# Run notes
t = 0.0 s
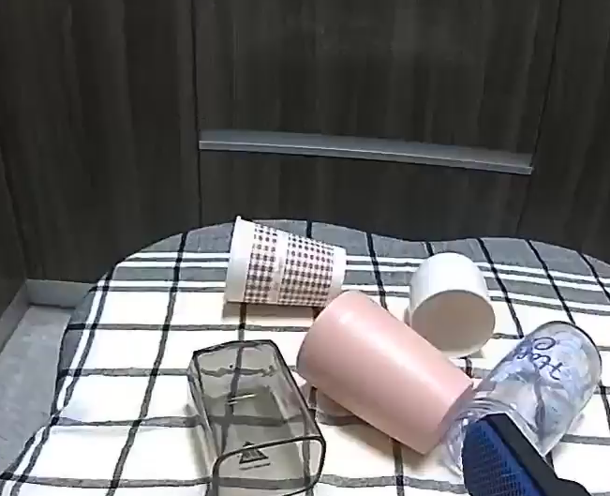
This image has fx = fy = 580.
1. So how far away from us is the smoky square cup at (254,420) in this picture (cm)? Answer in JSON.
{"estimate_cm": 33.4}
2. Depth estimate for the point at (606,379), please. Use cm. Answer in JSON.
{"estimate_cm": 43.2}
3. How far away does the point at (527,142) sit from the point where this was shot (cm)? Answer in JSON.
{"estimate_cm": 94.8}
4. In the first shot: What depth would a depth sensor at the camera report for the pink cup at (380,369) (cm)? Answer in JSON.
{"estimate_cm": 35.7}
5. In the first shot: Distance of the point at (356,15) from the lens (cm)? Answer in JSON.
{"estimate_cm": 84.7}
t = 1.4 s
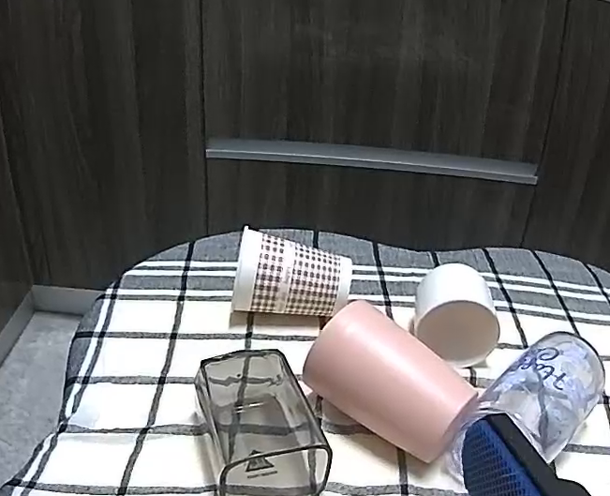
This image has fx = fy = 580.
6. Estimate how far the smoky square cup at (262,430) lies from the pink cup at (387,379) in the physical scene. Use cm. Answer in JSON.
{"estimate_cm": 8.9}
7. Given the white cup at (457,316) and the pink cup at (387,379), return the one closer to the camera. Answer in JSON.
{"estimate": "pink cup"}
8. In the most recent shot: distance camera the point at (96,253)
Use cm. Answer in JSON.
{"estimate_cm": 108.9}
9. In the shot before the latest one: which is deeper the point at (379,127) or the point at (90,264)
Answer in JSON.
{"estimate": "point at (90,264)"}
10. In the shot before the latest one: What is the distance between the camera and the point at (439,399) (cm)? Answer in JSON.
{"estimate_cm": 34.1}
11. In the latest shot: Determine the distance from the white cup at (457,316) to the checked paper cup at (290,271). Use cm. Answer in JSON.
{"estimate_cm": 13.7}
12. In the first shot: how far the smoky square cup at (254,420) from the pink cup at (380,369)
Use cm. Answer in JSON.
{"estimate_cm": 8.5}
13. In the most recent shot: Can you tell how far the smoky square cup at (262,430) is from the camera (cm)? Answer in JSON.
{"estimate_cm": 31.9}
